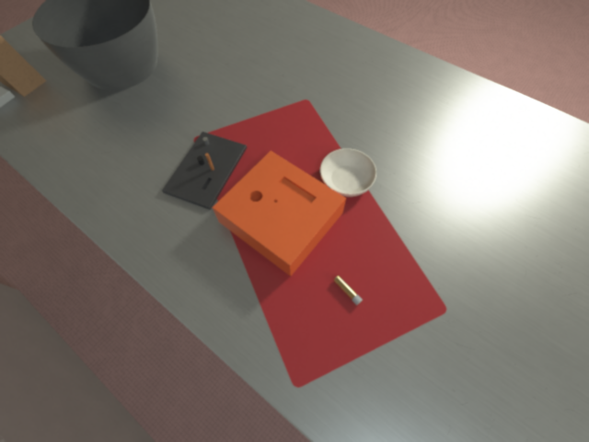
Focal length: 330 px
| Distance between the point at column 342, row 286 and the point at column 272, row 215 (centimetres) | 13.5 |
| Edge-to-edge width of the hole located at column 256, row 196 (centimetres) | 1.9 |
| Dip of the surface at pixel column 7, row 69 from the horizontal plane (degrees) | 60 |
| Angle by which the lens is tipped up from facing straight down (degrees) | 28 |
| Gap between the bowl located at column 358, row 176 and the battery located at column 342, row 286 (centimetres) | 12.2 |
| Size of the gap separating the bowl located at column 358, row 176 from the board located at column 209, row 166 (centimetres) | 13.5 |
